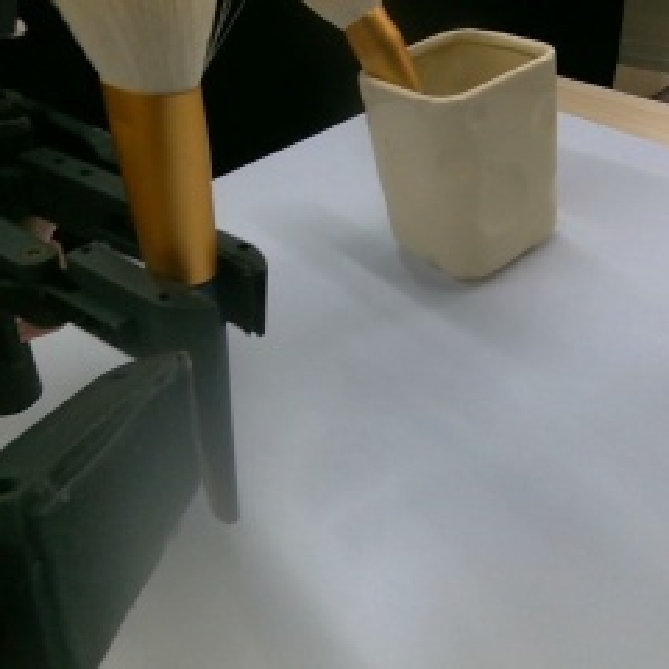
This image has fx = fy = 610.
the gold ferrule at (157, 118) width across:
0.017m
